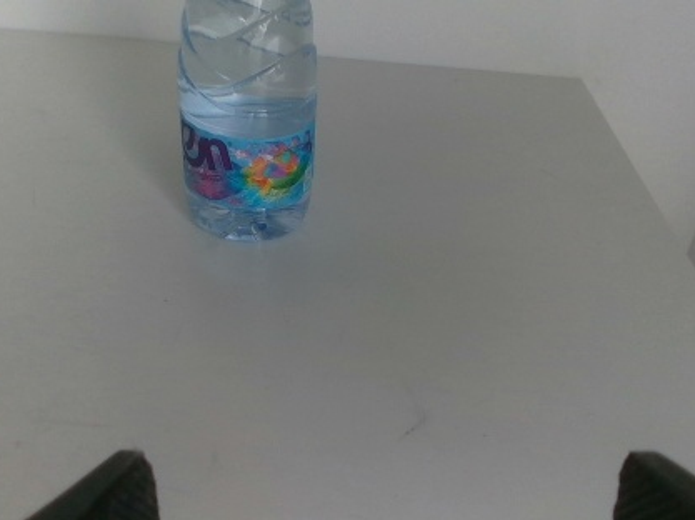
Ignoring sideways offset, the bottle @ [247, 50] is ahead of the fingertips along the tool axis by 24.0 cm.
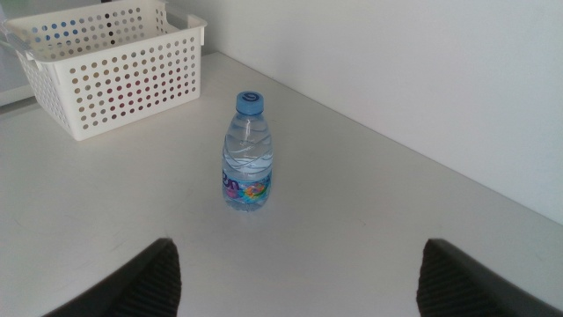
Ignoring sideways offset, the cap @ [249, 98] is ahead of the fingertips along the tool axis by 33.4 cm.
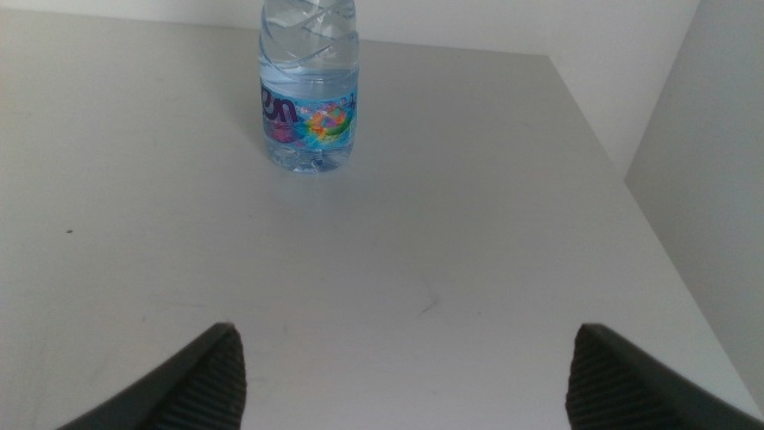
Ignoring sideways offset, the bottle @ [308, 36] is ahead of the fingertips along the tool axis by 23.9 cm.
